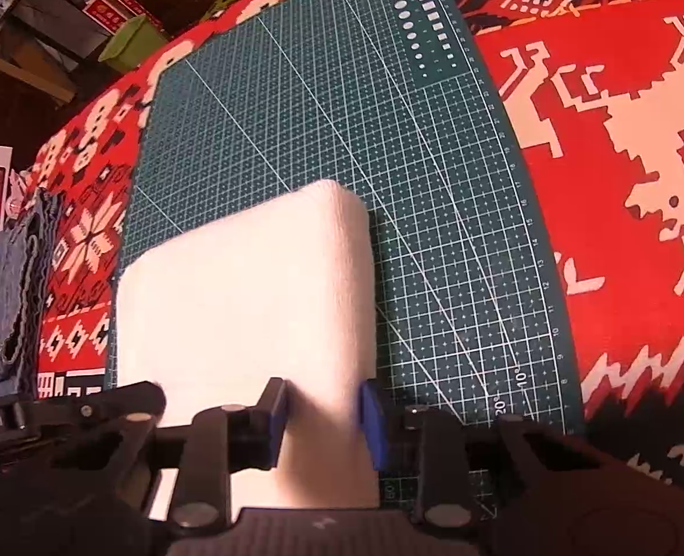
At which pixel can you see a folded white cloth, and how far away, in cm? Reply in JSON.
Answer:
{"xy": [246, 287], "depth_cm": 17.5}

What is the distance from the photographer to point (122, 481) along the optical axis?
58 mm

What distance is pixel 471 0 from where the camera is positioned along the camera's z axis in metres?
0.242

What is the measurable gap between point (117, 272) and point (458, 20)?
31.4 cm

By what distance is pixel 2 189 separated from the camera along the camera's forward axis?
1245 millimetres

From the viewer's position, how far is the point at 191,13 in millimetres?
1491

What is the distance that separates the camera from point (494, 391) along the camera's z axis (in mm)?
166

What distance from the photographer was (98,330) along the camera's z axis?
310 mm

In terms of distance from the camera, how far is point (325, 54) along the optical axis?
0.937 feet

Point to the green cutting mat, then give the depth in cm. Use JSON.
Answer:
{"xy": [339, 107], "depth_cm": 25.9}

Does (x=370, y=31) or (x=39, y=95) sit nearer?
(x=370, y=31)

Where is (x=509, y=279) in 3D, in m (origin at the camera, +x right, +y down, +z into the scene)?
(0.073, 0.000, 0.178)

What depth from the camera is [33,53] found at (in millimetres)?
1783

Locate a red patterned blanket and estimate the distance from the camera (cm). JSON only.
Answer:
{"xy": [659, 136], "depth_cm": 16.0}

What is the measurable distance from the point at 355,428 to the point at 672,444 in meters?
0.129

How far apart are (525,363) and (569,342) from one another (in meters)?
0.021

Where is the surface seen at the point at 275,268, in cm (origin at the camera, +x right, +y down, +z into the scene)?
(-2.7, -0.4, 17.3)

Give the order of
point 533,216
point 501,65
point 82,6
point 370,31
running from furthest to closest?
point 82,6
point 370,31
point 501,65
point 533,216

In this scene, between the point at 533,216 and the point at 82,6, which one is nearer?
the point at 533,216

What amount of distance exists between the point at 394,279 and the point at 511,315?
0.058 metres
